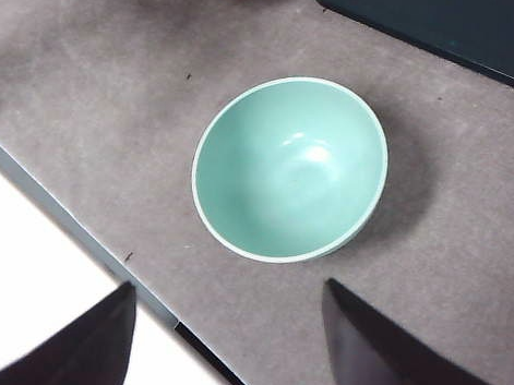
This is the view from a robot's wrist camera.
Compared with the fingertips, the bowl seen at x=289, y=169 sits off to the side by 4.4 cm to the right.
The approach-axis offset between the TCP and the bowl seen at x=289, y=169 is 22.3 cm.
